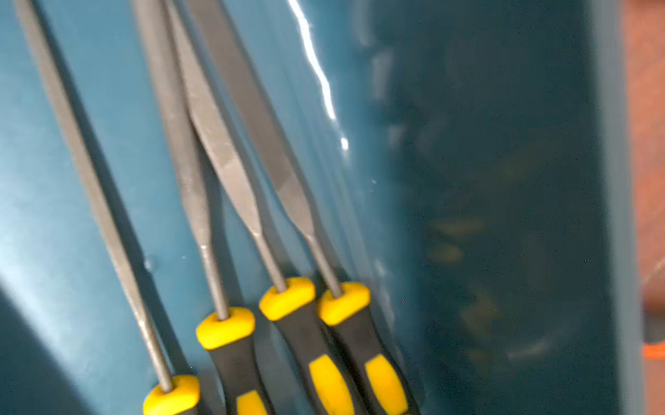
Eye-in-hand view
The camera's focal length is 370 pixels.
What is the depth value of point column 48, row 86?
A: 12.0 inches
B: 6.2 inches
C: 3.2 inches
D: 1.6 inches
C
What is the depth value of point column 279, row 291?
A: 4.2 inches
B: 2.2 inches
A
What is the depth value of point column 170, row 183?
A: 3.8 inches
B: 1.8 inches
A
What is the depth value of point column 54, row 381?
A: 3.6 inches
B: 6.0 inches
A
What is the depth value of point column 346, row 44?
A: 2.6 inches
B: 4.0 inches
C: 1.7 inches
B
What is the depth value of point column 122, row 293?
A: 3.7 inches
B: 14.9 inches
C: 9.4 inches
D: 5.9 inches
A
